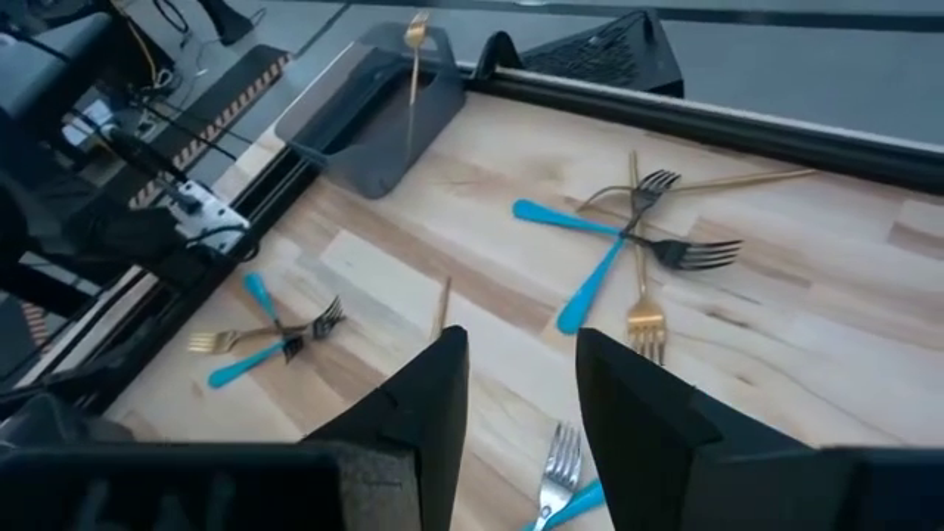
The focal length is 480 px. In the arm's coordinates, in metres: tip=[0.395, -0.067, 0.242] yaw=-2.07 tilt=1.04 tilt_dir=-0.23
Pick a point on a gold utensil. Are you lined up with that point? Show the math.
Gold utensil: at (447, 285)
Spot straight below the gripper: (660, 513)
Offset right in the image ≈ -0.147 m
Offset up in the image ≈ 0.196 m
Image right, in the arm's axes = (cos(yaw), sin(yaw)) = (cos(-2.07), sin(-2.07)) = (-0.479, -0.878)
Image up, in the arm's axes = (-sin(yaw), cos(yaw)) = (0.878, -0.479)
Move = offset right * image right + offset up * image up = -0.147 * (-0.479, -0.878) + 0.196 * (0.878, -0.479) = (0.243, 0.035) m
Goal = tip + move = (0.395, -0.067) + (0.243, 0.035) = (0.638, -0.032) m
Distance to move = sqrt(0.243^2 + 0.035^2) = 0.246 m
Lined up (within 0.02 m)? 0.246 >= 0.02, so no
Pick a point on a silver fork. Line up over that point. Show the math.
Silver fork: at (562, 469)
Spot straight below the gripper: (660, 513)
Offset right in the image ≈ -0.057 m
Offset up in the image ≈ 0.030 m
Image right, in the arm's axes = (cos(yaw), sin(yaw)) = (cos(-2.07), sin(-2.07)) = (-0.479, -0.878)
Image up, in the arm's axes = (-sin(yaw), cos(yaw)) = (0.878, -0.479)
Move = offset right * image right + offset up * image up = -0.057 * (-0.479, -0.878) + 0.030 * (0.878, -0.479) = (0.054, 0.036) m
Goal = tip + move = (0.395, -0.067) + (0.054, 0.036) = (0.449, -0.031) m
Distance to move = sqrt(0.054^2 + 0.036^2) = 0.065 m
Lined up to begin with (within 0.02 m)? 0.065 >= 0.02, so no
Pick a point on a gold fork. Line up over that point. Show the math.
Gold fork: at (646, 316)
Spot straight below the gripper: (660, 513)
Offset right in the image ≈ 0.017 m (measured in the arm's xy plane; from this camera angle, the point appears left of the landing spot)
Offset up in the image ≈ 0.130 m
Image right, in the arm's axes = (cos(yaw), sin(yaw)) = (cos(-2.07), sin(-2.07)) = (-0.479, -0.878)
Image up, in the arm's axes = (-sin(yaw), cos(yaw)) = (0.878, -0.479)
Move = offset right * image right + offset up * image up = 0.017 * (-0.479, -0.878) + 0.130 * (0.878, -0.479) = (0.106, -0.077) m
Goal = tip + move = (0.395, -0.067) + (0.106, -0.077) = (0.501, -0.144) m
Distance to move = sqrt(0.106^2 + (-0.077)^2) = 0.131 m
Lined up to begin with (within 0.02 m)? 0.131 >= 0.02, so no
